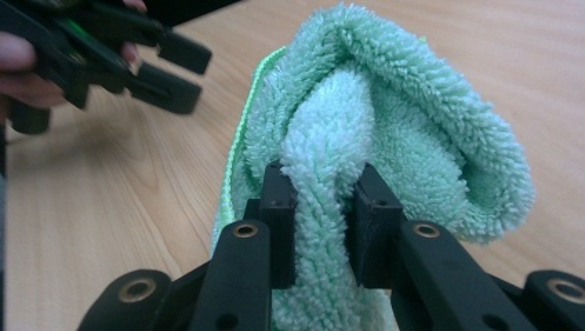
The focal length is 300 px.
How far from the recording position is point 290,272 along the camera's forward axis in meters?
0.08

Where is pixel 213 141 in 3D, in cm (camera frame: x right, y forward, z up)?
(-6.3, 24.3, 2.0)

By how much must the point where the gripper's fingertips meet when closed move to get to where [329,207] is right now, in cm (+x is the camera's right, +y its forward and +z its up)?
(0.1, -2.9, -0.3)

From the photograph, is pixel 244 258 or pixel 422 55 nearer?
pixel 244 258

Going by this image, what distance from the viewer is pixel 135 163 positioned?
0.24m

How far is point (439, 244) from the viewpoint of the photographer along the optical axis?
6.5cm

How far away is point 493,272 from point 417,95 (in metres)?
0.11

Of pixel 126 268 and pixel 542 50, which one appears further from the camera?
pixel 542 50

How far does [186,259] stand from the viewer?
17.2 centimetres

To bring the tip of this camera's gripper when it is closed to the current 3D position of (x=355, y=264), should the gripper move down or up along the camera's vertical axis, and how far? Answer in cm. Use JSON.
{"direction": "down", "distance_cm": 1.9}

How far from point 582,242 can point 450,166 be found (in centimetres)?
11.2

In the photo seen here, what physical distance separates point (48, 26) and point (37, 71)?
0.03 meters

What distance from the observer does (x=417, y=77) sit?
91 millimetres

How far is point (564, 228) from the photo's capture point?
0.15 metres

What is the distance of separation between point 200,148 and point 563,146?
250 mm

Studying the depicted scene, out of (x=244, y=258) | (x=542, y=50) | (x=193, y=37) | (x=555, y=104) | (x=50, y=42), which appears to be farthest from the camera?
(x=193, y=37)

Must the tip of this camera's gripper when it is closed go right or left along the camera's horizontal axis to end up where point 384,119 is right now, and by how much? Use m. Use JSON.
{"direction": "right", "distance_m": 0.023}

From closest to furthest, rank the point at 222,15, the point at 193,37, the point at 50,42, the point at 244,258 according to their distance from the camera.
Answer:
the point at 244,258, the point at 50,42, the point at 193,37, the point at 222,15

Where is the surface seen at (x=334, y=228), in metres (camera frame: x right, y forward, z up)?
(0.012, 0.083, -0.017)

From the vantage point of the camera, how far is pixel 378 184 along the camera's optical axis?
0.09 metres

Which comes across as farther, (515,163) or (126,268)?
(126,268)

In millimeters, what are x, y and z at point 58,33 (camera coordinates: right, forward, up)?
(-126, 160, 72)

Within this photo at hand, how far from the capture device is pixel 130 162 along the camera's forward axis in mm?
241

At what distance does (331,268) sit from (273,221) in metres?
0.02

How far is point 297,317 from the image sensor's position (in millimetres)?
83

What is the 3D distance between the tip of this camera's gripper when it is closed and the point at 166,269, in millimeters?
111
